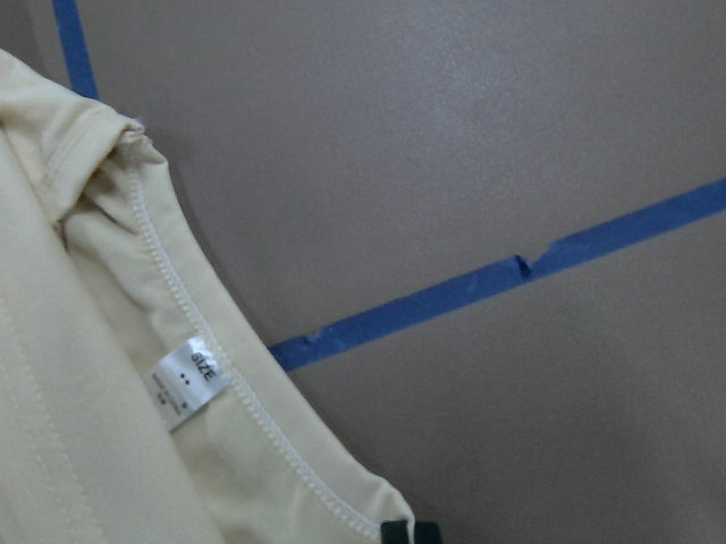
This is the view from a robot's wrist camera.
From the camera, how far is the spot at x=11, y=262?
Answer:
17.7 centimeters
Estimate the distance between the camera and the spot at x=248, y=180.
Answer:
19.1 centimeters
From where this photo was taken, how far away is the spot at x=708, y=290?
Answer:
16.2 centimeters
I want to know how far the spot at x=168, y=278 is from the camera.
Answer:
17.9 centimeters
